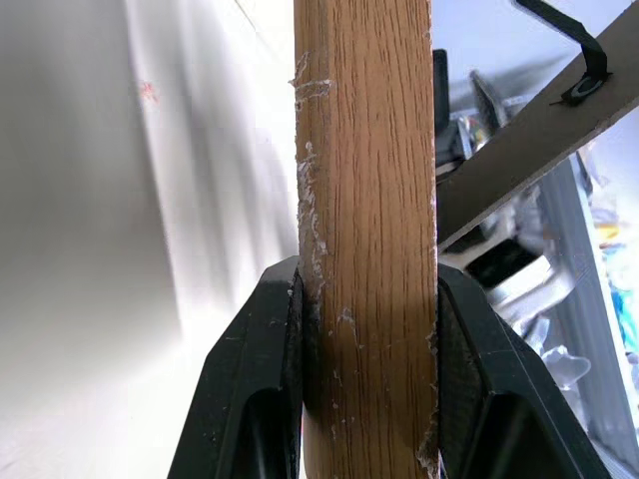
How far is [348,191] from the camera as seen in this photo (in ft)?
0.246

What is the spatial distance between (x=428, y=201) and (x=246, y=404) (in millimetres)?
48

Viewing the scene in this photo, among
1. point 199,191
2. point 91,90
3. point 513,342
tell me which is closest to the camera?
point 513,342

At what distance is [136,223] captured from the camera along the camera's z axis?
0.533 ft

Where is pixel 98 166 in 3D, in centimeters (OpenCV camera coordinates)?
(-8.4, -2.8, 14.8)

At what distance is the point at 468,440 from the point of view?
0.200 ft

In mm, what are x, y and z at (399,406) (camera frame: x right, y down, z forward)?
(15, 30, 72)

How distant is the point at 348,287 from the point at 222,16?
0.958 feet

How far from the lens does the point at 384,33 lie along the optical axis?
3.06 inches

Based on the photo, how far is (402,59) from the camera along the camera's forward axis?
0.254 ft

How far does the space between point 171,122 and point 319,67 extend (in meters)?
0.146

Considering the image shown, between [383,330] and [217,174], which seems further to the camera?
[217,174]

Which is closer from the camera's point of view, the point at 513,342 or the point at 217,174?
the point at 513,342

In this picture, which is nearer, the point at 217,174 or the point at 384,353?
the point at 384,353

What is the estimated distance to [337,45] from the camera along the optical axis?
78 millimetres

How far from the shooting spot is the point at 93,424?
0.126m

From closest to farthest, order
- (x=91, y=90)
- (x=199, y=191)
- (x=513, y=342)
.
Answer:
(x=513, y=342), (x=91, y=90), (x=199, y=191)

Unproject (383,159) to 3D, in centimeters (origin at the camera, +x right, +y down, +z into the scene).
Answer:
(1.2, -1.6, 7.6)

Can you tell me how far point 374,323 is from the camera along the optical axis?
7.3cm

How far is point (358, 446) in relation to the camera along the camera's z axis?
0.072 metres

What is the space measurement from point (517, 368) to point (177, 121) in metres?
0.197

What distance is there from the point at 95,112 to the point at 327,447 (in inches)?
5.79

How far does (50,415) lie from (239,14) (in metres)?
0.327
